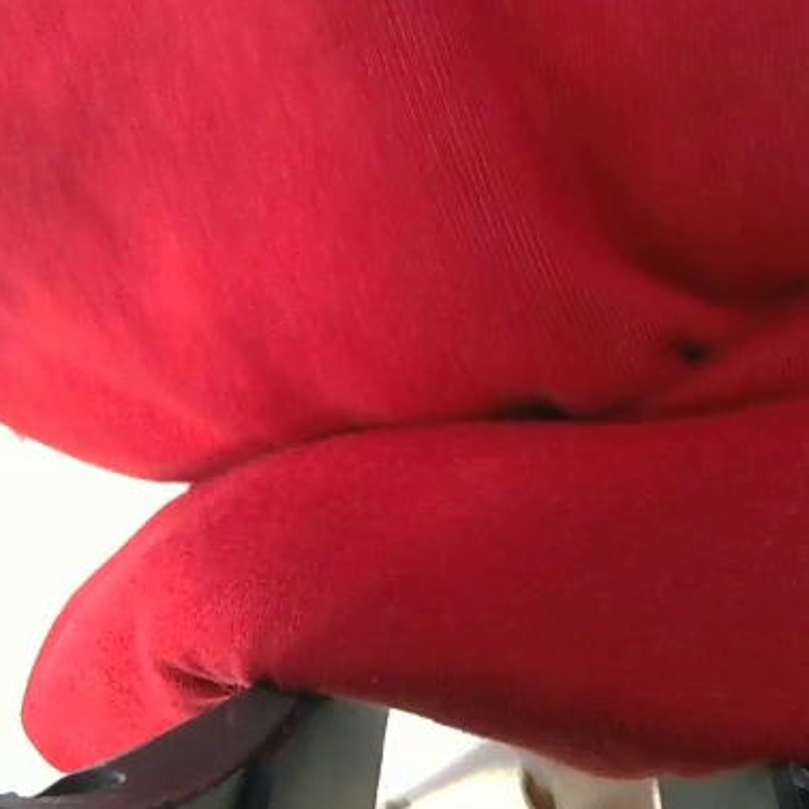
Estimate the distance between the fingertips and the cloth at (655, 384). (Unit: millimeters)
53
